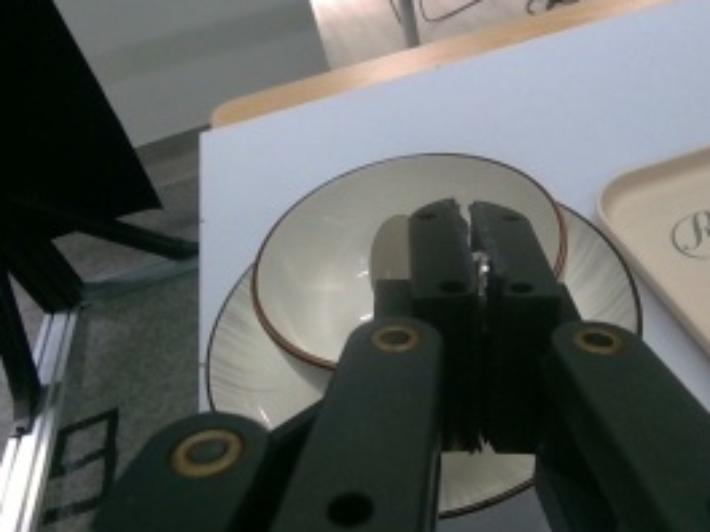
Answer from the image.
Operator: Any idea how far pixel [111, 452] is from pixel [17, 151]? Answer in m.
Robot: Looks like 0.63 metres.
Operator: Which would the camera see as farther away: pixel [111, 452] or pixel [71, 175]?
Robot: That's pixel [71, 175].
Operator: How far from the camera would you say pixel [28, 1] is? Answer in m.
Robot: Depth: 1.12 metres.
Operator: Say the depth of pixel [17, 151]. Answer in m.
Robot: Roughly 1.26 metres from the viewpoint.
